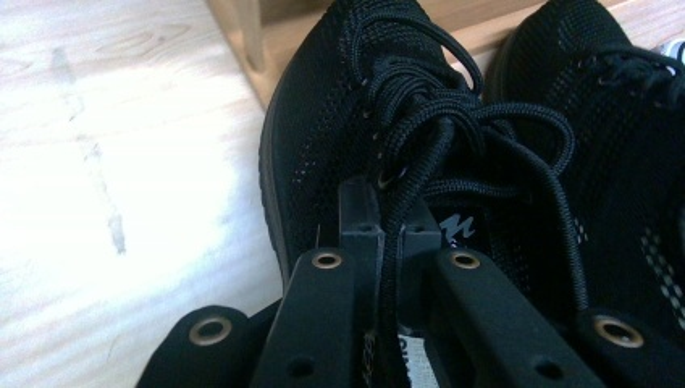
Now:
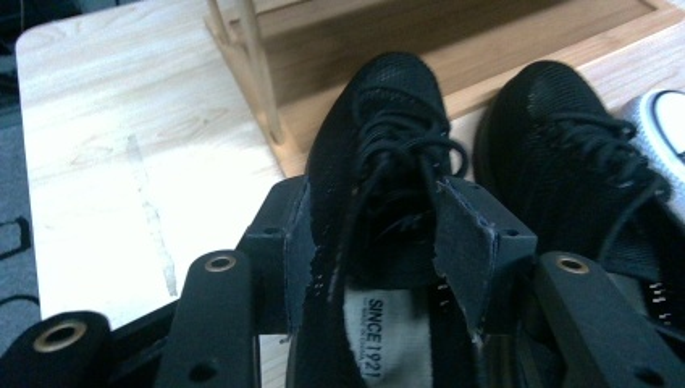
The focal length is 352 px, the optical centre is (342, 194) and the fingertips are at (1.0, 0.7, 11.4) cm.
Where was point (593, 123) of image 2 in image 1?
[644, 58]
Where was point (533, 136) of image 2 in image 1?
[570, 73]
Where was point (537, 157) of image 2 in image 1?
[578, 96]
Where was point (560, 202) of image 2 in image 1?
[615, 147]
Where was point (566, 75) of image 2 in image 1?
[597, 10]
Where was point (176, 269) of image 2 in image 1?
[124, 222]
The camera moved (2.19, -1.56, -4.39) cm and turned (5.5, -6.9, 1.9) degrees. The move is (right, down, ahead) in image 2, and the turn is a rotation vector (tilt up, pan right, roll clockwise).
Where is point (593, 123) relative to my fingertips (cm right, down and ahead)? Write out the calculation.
In image 1: (644, 58)
Lens distortion: small
With the camera's turn undone = (644, 58) rotated by (-5.5, 6.9, -1.9) degrees = (708, 71)
Disparity in x = 708 − 593 = 115 px
Pixels from centre = 708 − 342 = 366 px
Depth = (focal length × move right − pixels from centre × move ahead) ÷ disparity = (352 × 2.19 − 366 × (-4.39)) ÷ 115 = (770.88 − (-1606.74)) ÷ 115 = 2377.62 ÷ 115 = 20.7 cm
Right of the camera = (x − centre x) × depth ÷ focal length = (593 − 342) × 20.7 ÷ 352 = 14.8 cm
Down from the camera = (y − centre y) × depth ÷ focal length = (123 − 194) × 20.7 ÷ 352 = -4.2 cm
Offset = (right, down, depth) − fingertips = (14.8, -4.2, 20.7) − (1.0, 0.7, 11.4) = (13.8, -4.9, 9.3) cm
Between the fingers? no
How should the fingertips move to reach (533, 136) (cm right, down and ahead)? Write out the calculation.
In image 1: (570, 73)
Lens distortion: small
With the camera's turn undone = (570, 73) rotated by (-5.5, 6.9, -1.9) degrees = (623, 92)
Disparity in x = 623 − 533 = 90 px
Pixels from centre = 623 − 342 = 281 px
Depth = (focal length × move right − pixels from centre × move ahead) ÷ disparity = (352 × 2.19 − 281 × (-4.39)) ÷ 90 = (770.88 − (-1233.59)) ÷ 90 = 2004.47 ÷ 90 = 22.3 cm
Right of the camera ≈ 12.3 cm
Down from the camera ≈ -3.7 cm
Offset = (right, down, depth) − fingertips = (12.3, -3.7, 22.3) − (1.0, 0.7, 11.4) = (11.3, -4.4, 10.9) cm
Between the fingers? no
